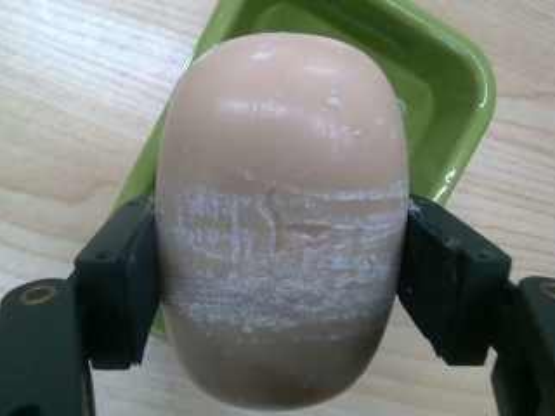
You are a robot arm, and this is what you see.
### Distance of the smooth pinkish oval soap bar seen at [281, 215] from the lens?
I'd say 7.1cm.

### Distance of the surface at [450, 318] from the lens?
I'd say 7.4cm.

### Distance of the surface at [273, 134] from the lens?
I'd say 6.8cm.

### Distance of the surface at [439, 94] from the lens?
I'd say 13.6cm.

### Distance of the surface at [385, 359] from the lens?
I'd say 16.6cm.

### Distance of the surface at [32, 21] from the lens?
I'd say 13.1cm.

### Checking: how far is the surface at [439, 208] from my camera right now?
Approximately 8.9cm.

